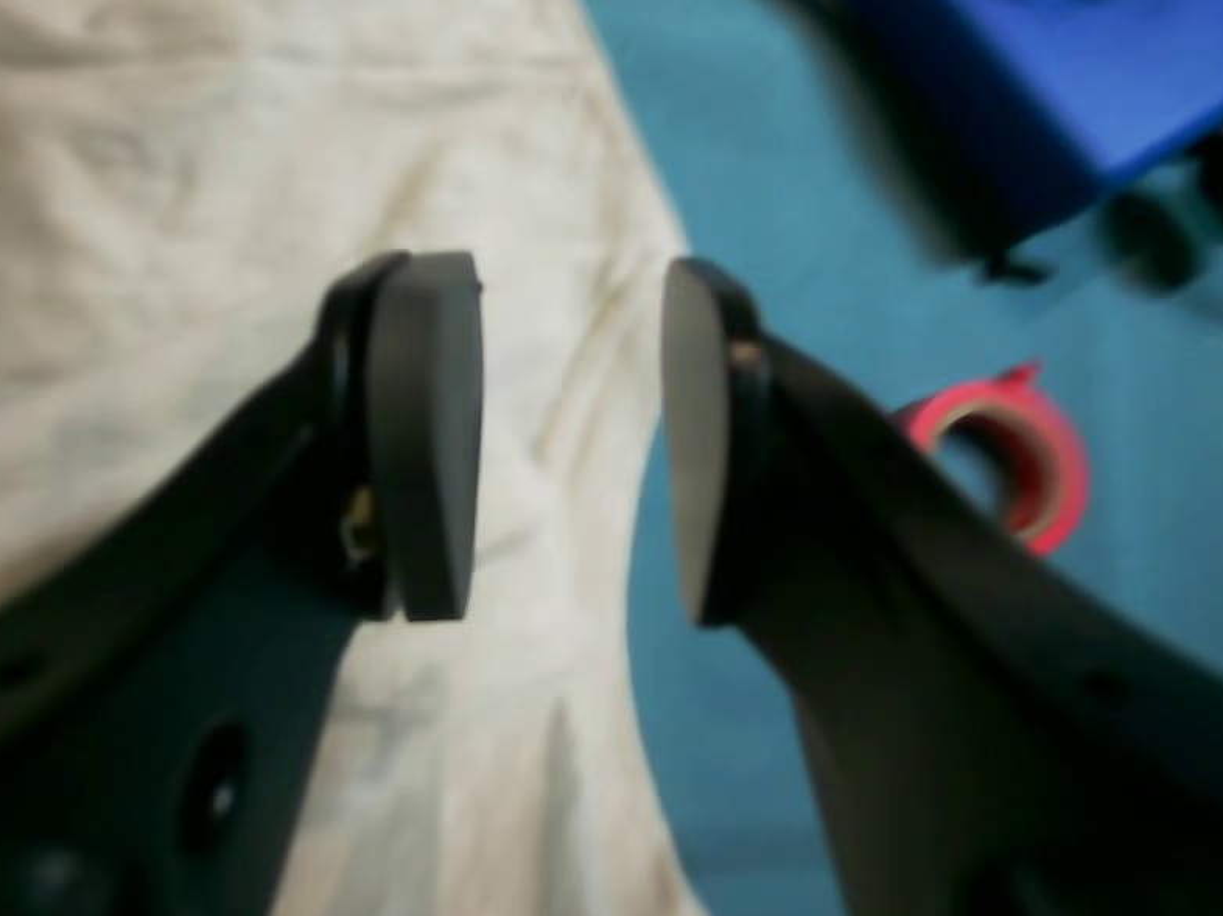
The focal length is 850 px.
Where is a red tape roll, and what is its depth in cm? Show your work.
Position in the image: (1001, 409)
Endpoints: (958, 386), (1083, 511)
Apparent size = √((1083 - 958)² + (511 - 386)²) = 177 px
Physical size ≈ 4.4 cm
Distance from the camera = focal length · physical size / apparent size = 850 · 4.4 / 177 = 21.1 cm
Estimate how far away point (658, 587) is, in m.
0.216
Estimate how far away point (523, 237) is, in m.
0.227
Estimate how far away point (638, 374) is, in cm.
22.2
